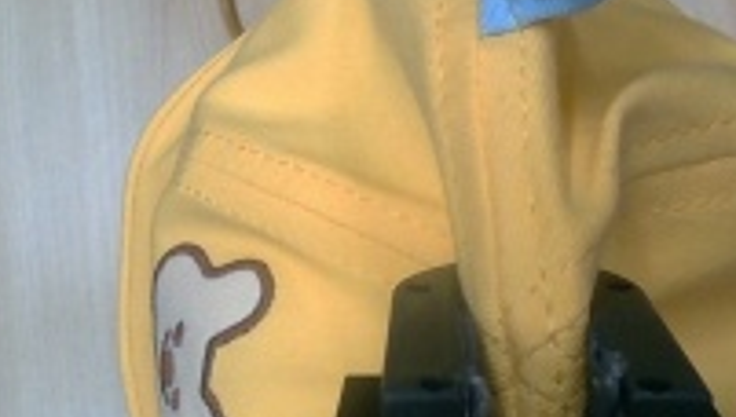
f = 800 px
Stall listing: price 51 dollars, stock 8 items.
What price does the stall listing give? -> The listed price is 51 dollars.
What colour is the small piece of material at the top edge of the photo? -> The small piece of material is blue.
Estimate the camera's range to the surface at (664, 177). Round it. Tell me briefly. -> Close to 12 cm.
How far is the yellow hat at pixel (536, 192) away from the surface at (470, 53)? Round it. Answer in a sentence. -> My estimate is 2 cm.
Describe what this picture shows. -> Black gripper jaws are pinching a fold of stitched yellow fabric with a cartoon print, above a pale wood-grain surface.
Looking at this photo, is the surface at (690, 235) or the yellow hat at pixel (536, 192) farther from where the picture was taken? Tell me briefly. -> Looks like the surface at (690, 235).
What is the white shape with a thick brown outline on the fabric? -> A cartoon animal print
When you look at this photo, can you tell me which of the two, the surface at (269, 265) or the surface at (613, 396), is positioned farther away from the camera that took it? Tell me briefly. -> The surface at (269, 265), I'd say.
